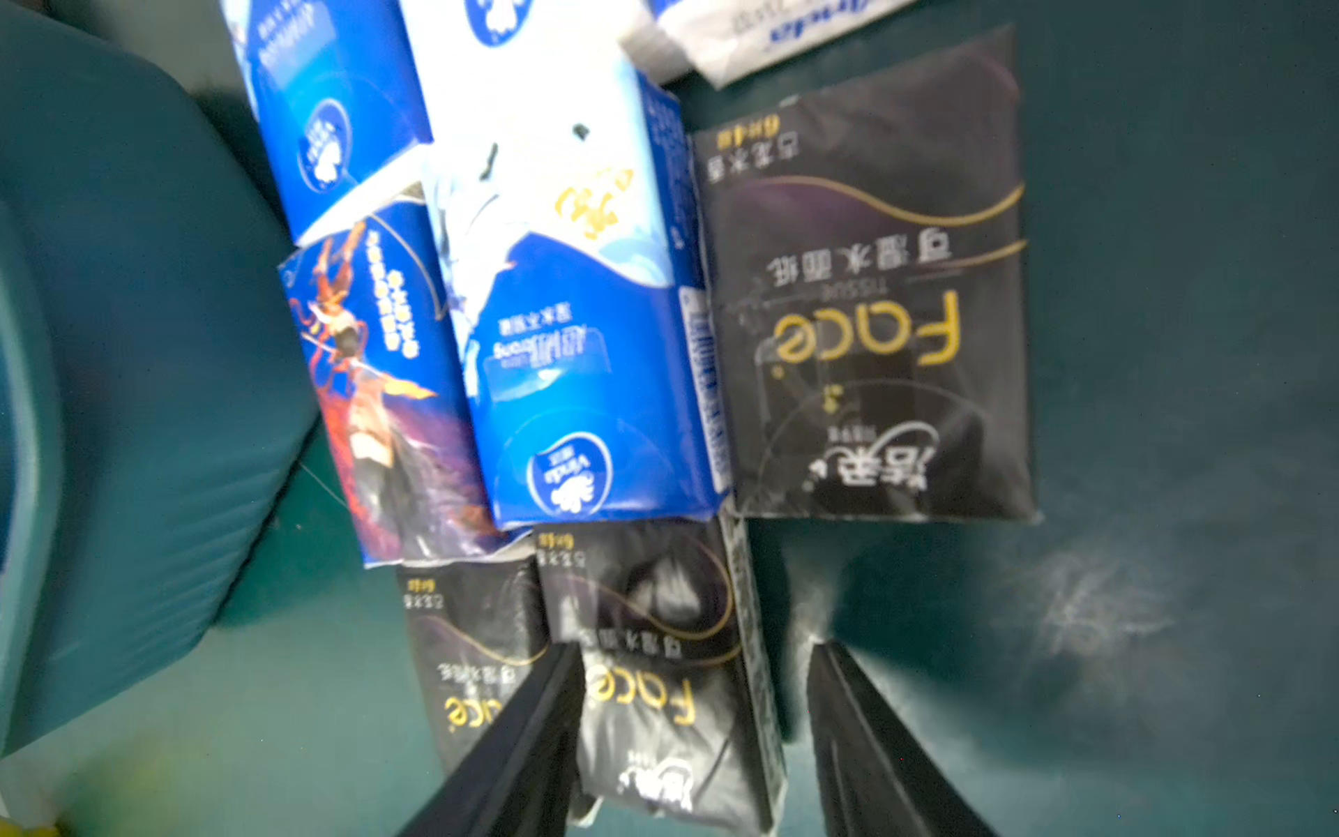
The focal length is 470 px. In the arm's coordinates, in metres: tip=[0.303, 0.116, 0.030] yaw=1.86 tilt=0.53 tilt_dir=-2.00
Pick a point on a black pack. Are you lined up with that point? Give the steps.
Black pack: at (665, 695)
Where the gripper would land: (675, 682)
Offset right in the image ≈ -0.002 m
Offset up in the image ≈ -0.003 m
Image right, in the arm's axes = (cos(yaw), sin(yaw)) = (cos(1.86), sin(1.86)) = (-0.285, 0.958)
Image up, in the arm's axes = (-sin(yaw), cos(yaw)) = (-0.958, -0.285)
Move = offset right * image right + offset up * image up = -0.002 * (-0.285, 0.958) + (-0.003) * (-0.958, -0.285) = (0.003, -0.001) m
Target = tip + move = (0.303, 0.116) + (0.003, -0.001) = (0.306, 0.115) m
Length of the move = sqrt(0.003^2 + (-0.001)^2) = 0.003 m
Lined up (within 0.02 m)? 0.003 < 0.02, so yes
